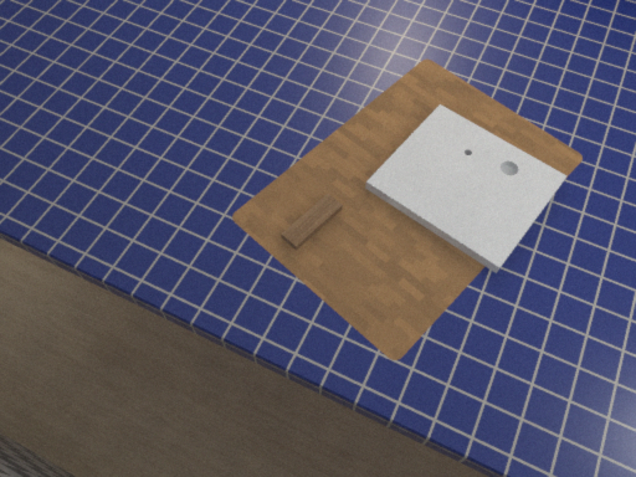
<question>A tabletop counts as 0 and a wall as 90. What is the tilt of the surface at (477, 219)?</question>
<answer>about 0°</answer>
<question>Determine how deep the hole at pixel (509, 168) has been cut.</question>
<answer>about 0.3 inches</answer>
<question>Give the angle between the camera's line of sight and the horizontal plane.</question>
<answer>about 60°</answer>
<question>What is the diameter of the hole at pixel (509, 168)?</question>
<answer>about 0.9 inches</answer>
